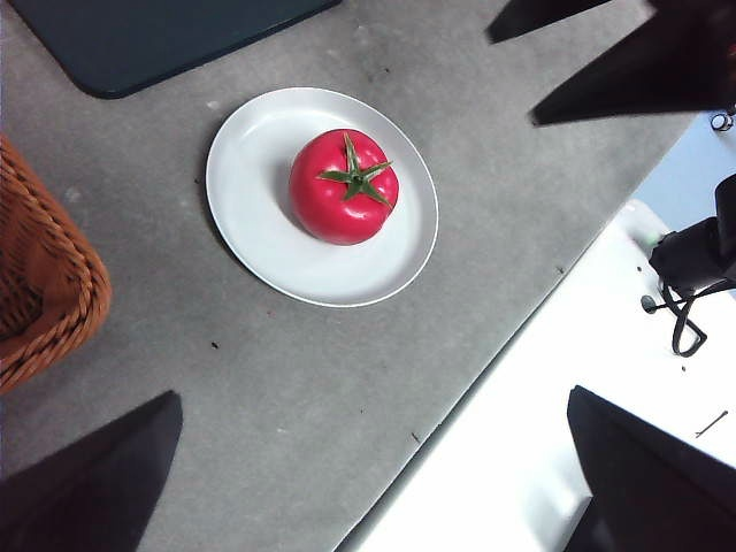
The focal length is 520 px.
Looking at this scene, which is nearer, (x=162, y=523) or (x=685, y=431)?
(x=162, y=523)

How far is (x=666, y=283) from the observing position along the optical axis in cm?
54.4

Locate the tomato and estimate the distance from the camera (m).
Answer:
(343, 190), 0.366 m

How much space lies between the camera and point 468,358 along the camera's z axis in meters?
0.427

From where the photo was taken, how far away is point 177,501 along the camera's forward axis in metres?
0.317

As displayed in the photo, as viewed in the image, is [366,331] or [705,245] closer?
[366,331]

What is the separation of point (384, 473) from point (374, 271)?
15.1cm

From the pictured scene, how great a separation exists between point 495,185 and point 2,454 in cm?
42.7

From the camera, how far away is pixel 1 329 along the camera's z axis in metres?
0.300

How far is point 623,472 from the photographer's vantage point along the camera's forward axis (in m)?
0.097

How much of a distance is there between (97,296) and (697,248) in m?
0.516

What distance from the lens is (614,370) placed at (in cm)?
48.0

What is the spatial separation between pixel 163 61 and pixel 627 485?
1.376 ft

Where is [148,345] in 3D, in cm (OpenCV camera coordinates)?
(-14.7, 4.5, 33.9)

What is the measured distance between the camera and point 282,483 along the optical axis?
34.3cm

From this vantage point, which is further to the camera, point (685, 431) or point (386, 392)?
point (685, 431)

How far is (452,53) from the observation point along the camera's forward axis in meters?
0.536

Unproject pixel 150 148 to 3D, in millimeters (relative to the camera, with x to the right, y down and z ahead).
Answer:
(-164, -92, 380)
